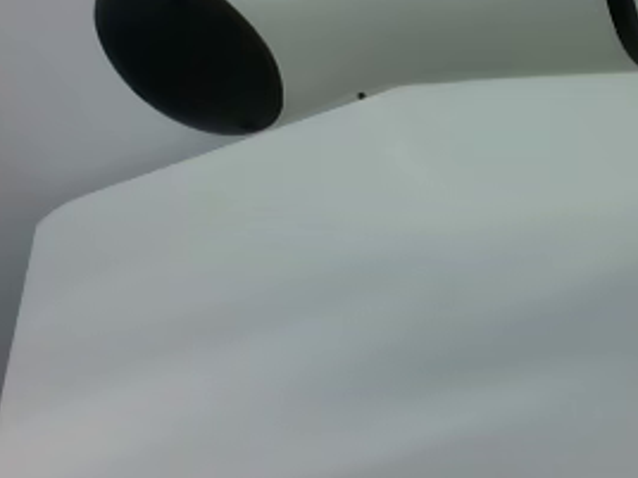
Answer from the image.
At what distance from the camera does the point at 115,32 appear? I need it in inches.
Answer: 14
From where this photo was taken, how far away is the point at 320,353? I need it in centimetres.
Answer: 58
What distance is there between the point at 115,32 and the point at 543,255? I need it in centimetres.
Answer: 27
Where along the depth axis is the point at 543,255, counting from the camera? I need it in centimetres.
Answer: 59
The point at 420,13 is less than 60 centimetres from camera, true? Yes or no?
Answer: Yes.
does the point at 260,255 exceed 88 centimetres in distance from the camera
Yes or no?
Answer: No.
